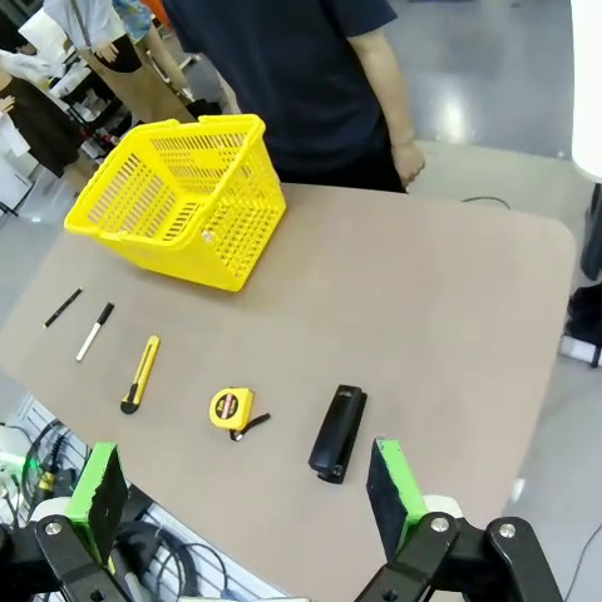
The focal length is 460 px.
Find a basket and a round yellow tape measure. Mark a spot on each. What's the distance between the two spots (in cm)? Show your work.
Basket: at (186, 232), depth ≈ 58.6 cm
Round yellow tape measure: at (231, 406), depth ≈ 63.5 cm
Offset across the image ≈ 24.4 cm
Depth offset = 63.5 - 58.6 = 4.9 cm
Total distance = √(offset across the image² + depth offset²) = √(24.4² + 4.9²) = 24.9 cm
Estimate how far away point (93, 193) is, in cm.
82.0
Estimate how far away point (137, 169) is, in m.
0.87
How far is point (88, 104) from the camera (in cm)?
286.7
